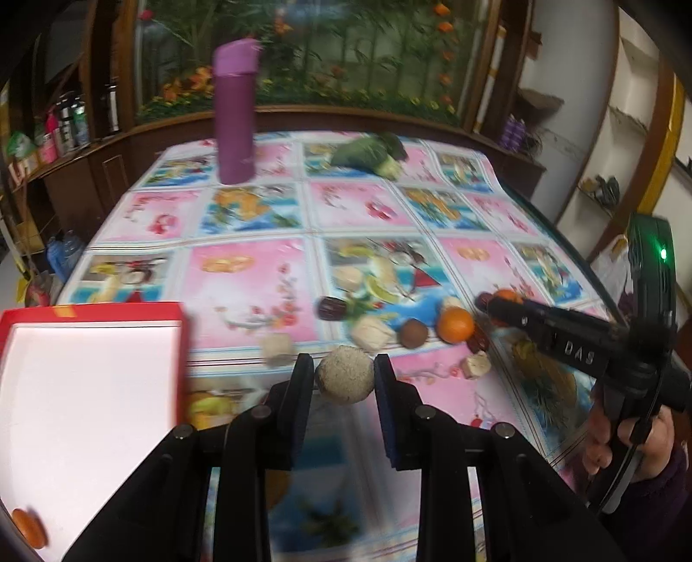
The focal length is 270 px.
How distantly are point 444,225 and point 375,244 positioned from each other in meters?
0.130

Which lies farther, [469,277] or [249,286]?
[469,277]

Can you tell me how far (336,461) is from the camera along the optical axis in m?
0.143

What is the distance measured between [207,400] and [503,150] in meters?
1.636

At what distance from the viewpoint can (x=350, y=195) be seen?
369 mm

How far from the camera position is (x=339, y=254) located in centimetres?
27.3

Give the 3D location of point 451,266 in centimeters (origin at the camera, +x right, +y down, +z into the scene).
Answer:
(12.3, -3.0, 28.7)

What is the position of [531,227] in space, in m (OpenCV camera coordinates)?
(0.369, -0.128, 0.419)

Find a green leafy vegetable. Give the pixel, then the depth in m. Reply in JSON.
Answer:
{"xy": [368, 153], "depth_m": 0.411}

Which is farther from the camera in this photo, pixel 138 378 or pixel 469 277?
pixel 469 277

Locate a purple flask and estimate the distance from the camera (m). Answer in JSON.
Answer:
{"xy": [236, 110], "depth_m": 0.280}

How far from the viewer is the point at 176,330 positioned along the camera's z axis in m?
0.184

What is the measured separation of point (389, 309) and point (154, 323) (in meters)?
0.203

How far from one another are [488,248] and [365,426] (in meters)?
0.293

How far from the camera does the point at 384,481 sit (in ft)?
0.446

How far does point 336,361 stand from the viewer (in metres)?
0.115

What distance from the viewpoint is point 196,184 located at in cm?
35.3

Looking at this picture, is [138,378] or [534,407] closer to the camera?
[138,378]

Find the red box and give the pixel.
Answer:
[87,389]

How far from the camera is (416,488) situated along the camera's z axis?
13.3 centimetres
